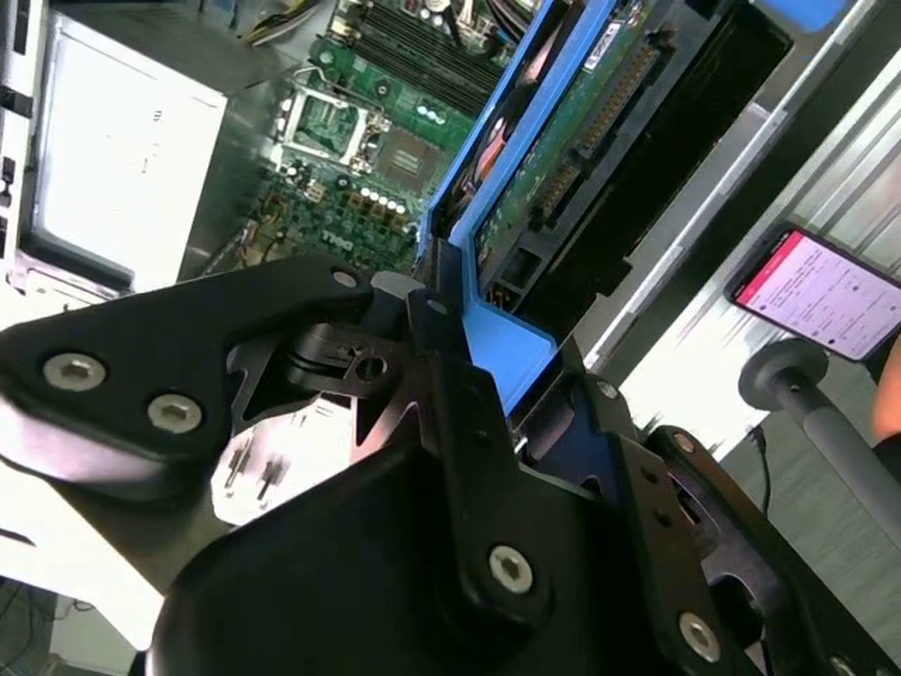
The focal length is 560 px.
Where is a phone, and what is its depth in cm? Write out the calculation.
Position in the image: (796, 282)
Edge pixels: (798, 336), (841, 250)
Apparent size = sqrt((841 - 798)**2 + (336 - 250)**2) = 96 px
Physical size ~ 8.2 cm
Depth = focal length * physical size / apparent size = 560 * 8.2 / 96 = 47.8 cm
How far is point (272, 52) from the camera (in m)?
0.380
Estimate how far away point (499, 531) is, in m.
0.068
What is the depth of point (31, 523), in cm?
6.7
